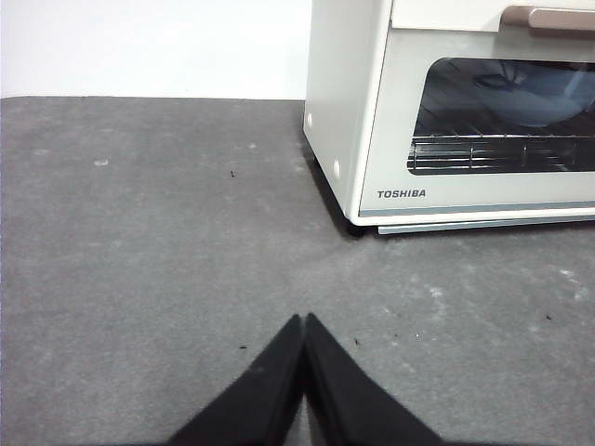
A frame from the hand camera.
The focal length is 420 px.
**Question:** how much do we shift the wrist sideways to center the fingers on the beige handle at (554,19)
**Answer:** Right 149 mm.

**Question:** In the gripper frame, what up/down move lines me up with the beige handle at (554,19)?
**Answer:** Up 97 mm.

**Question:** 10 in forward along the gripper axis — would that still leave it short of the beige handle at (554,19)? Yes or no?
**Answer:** No.

